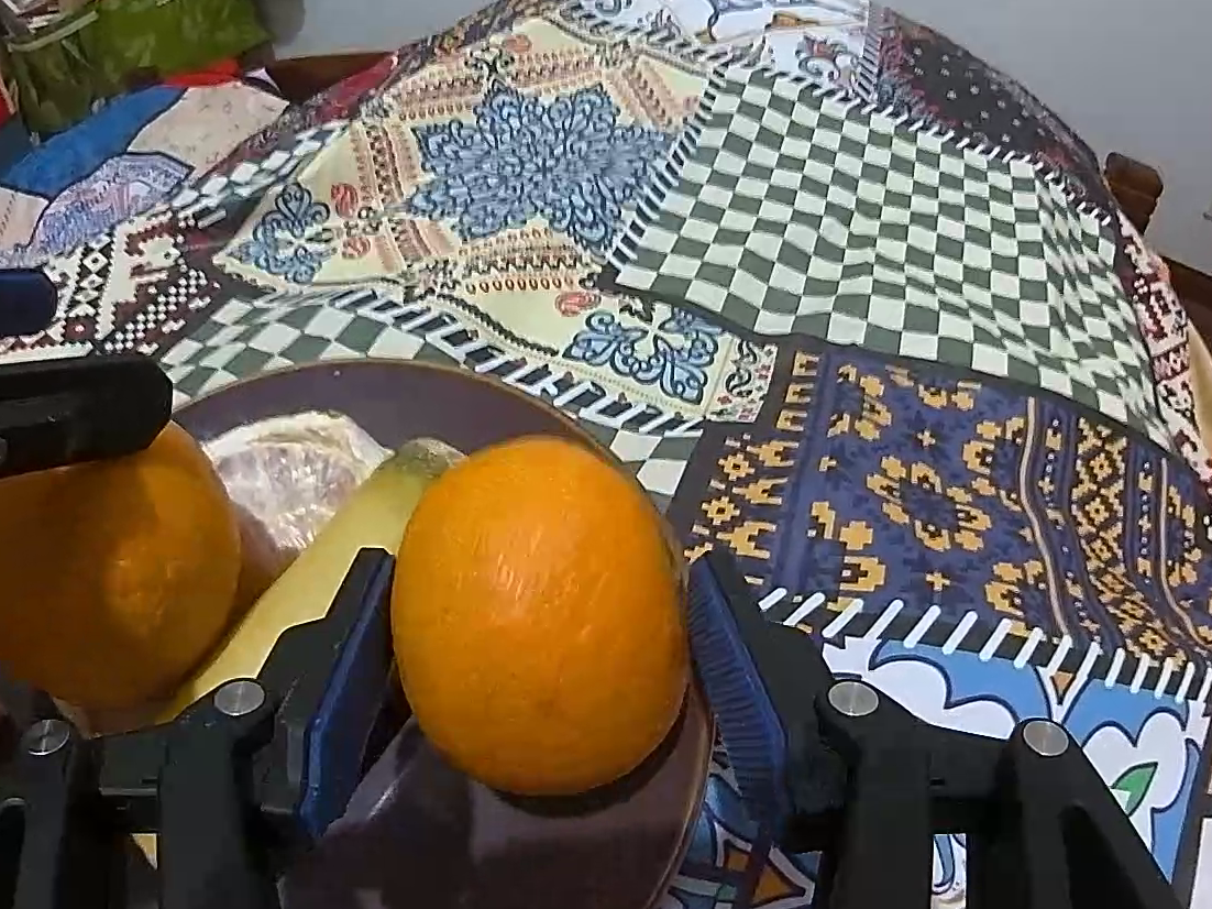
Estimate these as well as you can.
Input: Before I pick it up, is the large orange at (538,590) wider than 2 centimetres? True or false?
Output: True.
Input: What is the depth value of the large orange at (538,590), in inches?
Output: Roughly 3.7 inches.
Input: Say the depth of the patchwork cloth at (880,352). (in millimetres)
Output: Roughly 227 millimetres.
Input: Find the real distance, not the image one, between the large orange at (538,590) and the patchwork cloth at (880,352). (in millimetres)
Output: Roughly 187 millimetres.
